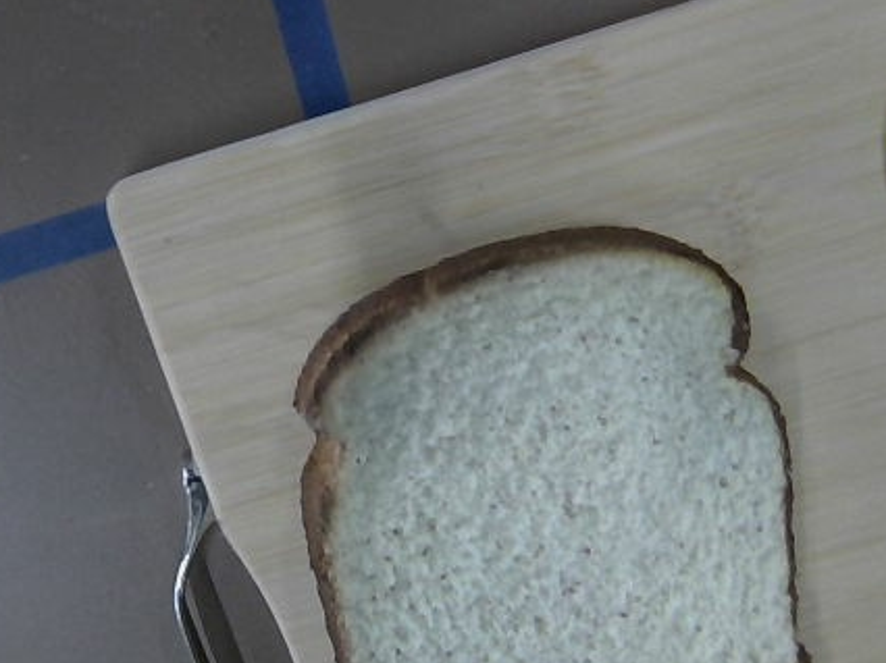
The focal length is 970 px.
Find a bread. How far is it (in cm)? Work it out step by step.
Pixel: (548, 474)
Endpoints: (316, 574), (787, 461)
Size in the image = √((787 − 316)² + (574 − 461)²) = 484 px
Actual size ≈ 10.1 cm
Distance from the camera = focal length × actual size / size in the image = 970 × 10.1 / 484 = 20.2 cm
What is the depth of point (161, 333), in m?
0.20
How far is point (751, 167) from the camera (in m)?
0.20
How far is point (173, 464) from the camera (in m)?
0.23
